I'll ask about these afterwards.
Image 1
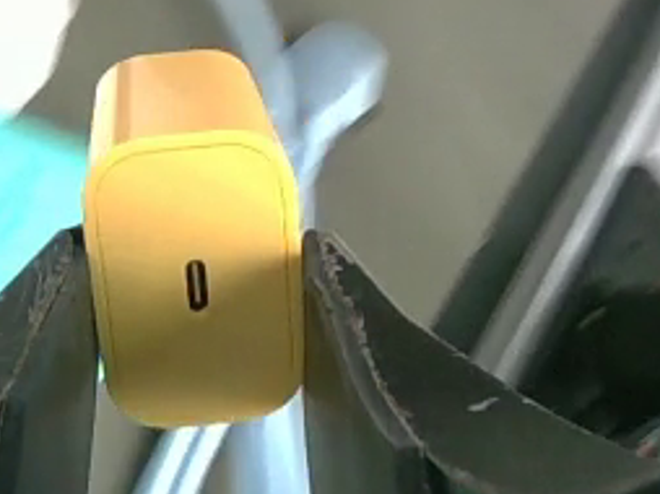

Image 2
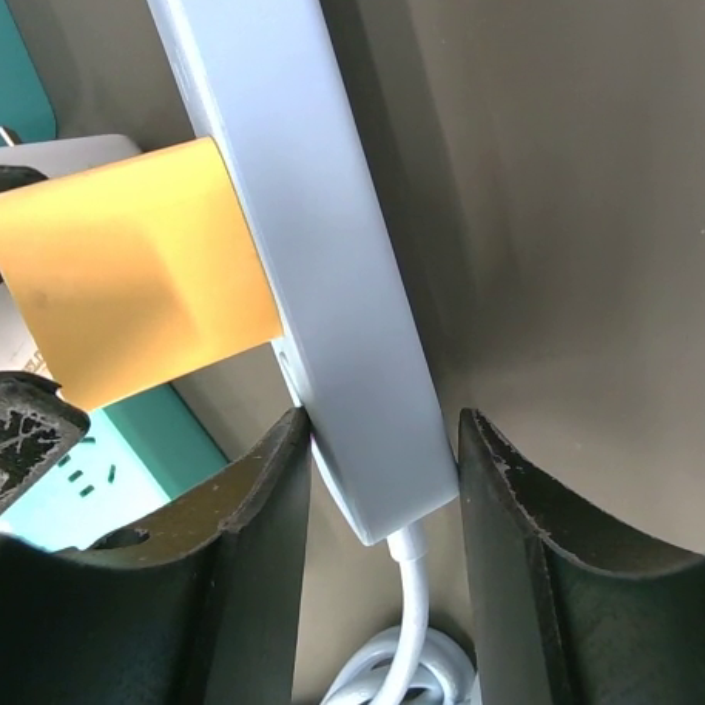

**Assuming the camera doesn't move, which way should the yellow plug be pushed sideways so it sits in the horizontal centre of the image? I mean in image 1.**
Right.

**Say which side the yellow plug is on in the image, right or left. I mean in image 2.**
Left.

